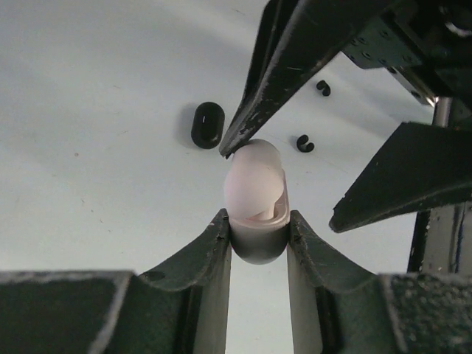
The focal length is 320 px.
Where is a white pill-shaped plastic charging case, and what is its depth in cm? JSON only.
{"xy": [255, 186], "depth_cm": 12.4}
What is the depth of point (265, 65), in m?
0.148
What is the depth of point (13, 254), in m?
0.318
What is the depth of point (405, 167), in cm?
16.4
